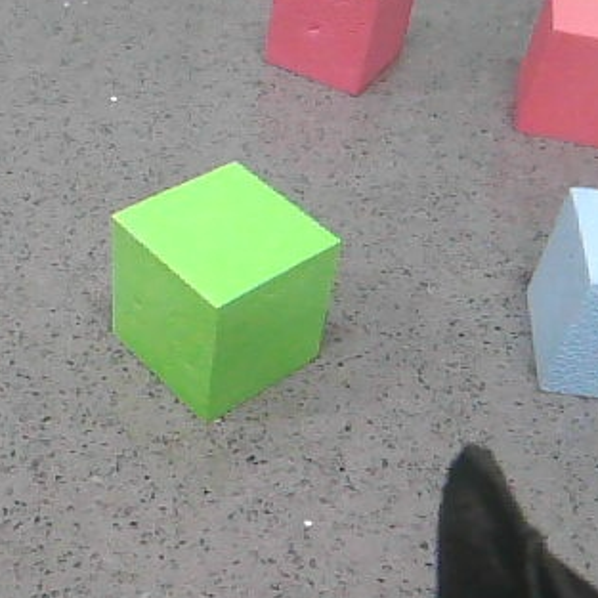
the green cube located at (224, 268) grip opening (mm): 90
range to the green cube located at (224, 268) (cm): 32
